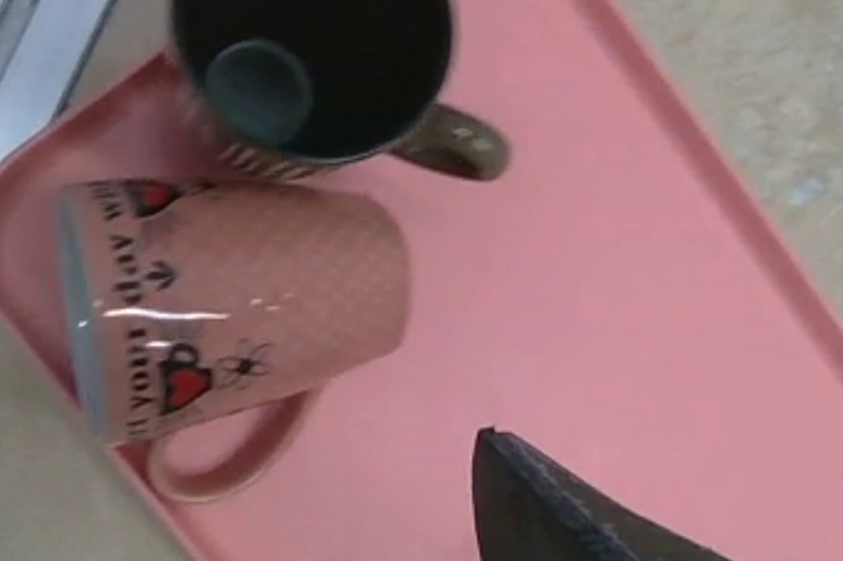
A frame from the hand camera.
1. How far ahead of the fingertips is the pink cup at [228, 305], measured along the gripper's pointing direction? Round it.
7 cm
2. left or right of the gripper, the black cup at [310, 21]?
right
3. What's the forward offset of the black cup at [310, 21] from the fingertips along the tool axis? Round it.
16 cm
